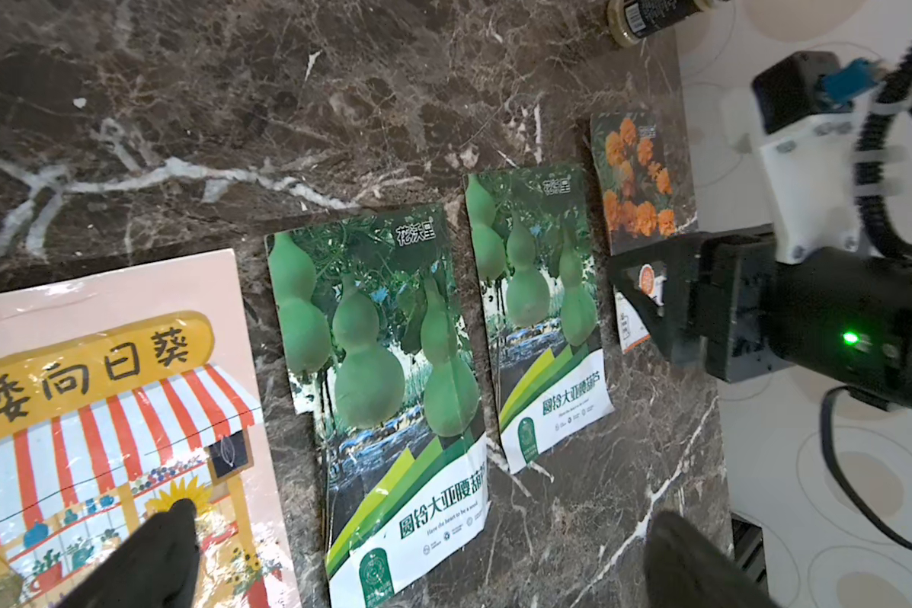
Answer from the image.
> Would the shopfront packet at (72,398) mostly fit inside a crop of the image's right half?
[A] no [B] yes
A
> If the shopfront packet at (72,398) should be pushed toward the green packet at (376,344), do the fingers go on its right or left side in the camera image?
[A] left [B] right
A
